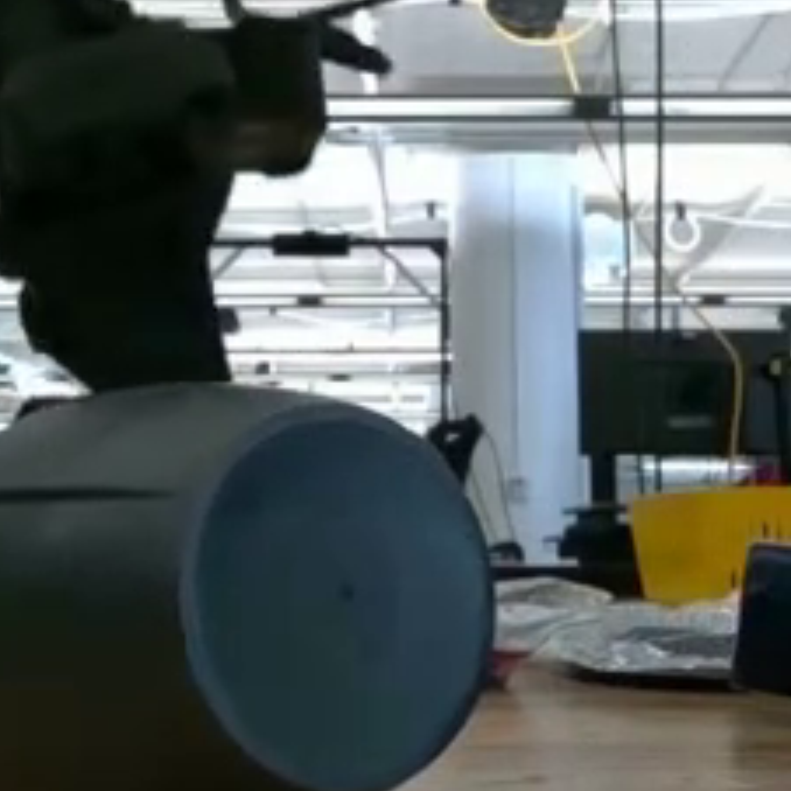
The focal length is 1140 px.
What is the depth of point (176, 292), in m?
0.324
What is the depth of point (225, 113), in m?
0.291
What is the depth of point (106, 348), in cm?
31.7
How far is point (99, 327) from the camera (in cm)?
31.3
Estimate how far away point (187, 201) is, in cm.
31.1
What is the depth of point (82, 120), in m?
0.264
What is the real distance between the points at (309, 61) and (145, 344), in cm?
11.0
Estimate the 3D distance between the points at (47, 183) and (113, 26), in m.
0.071
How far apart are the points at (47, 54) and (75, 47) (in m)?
0.007
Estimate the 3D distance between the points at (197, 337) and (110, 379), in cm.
5.9
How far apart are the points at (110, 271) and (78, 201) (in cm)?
2.4
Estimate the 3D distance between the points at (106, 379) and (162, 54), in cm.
12.7
